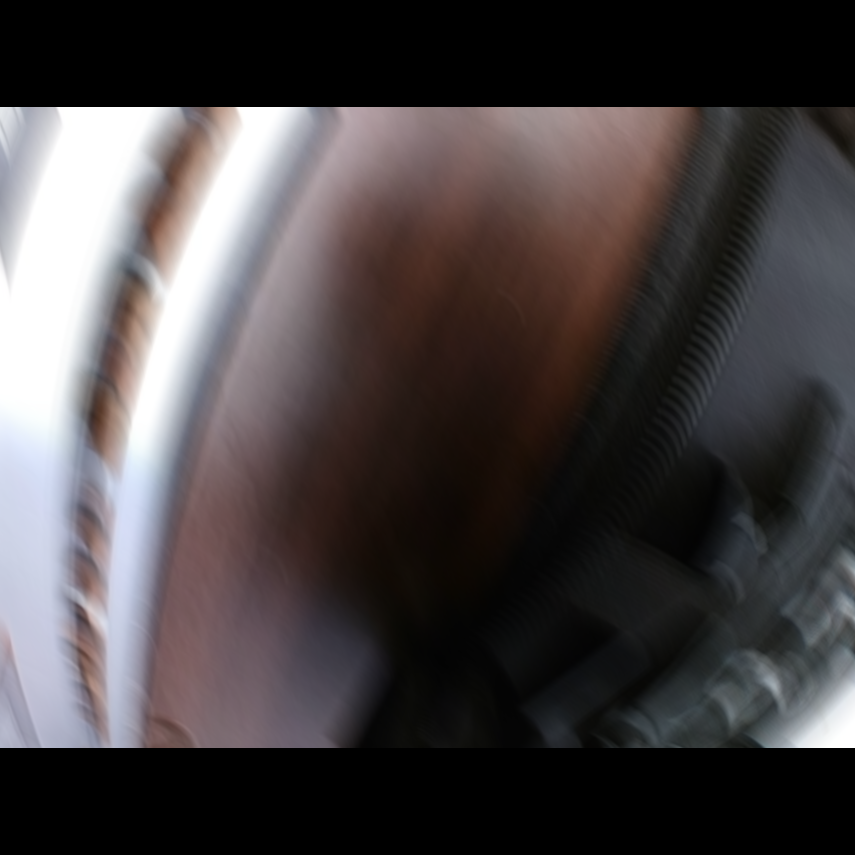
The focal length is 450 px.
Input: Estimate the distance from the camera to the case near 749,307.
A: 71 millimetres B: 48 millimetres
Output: A: 71 millimetres
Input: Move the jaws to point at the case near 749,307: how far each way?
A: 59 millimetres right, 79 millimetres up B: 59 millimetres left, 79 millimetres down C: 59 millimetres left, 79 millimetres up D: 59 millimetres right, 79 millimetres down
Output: A: 59 millimetres right, 79 millimetres up
